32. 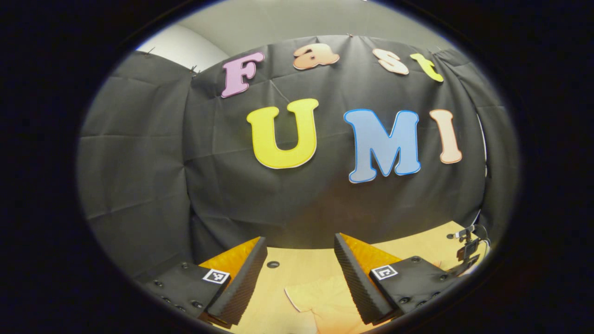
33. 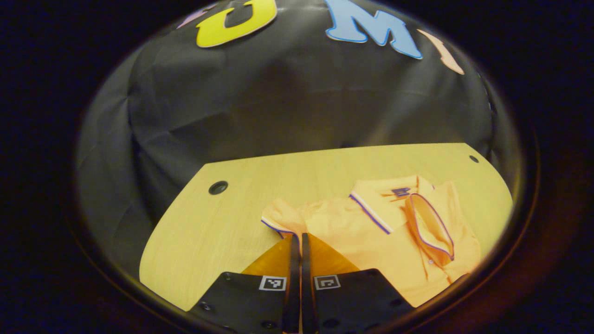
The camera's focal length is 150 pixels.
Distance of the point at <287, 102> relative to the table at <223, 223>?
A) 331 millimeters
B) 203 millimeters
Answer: A
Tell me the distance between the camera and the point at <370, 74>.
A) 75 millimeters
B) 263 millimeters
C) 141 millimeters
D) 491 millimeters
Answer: B
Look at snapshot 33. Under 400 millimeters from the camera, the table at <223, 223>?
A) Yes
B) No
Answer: A
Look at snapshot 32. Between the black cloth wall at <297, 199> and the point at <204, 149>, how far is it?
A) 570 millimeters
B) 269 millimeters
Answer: A
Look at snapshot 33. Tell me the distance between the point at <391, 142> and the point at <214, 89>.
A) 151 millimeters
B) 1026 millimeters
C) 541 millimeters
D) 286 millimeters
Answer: C
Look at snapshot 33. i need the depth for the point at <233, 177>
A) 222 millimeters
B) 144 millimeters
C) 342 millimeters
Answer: C
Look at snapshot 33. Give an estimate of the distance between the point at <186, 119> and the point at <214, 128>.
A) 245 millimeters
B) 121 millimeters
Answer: B
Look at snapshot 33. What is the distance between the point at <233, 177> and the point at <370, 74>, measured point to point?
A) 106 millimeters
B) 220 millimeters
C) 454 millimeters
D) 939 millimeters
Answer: C
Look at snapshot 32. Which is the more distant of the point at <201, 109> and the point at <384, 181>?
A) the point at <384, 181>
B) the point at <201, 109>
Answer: B
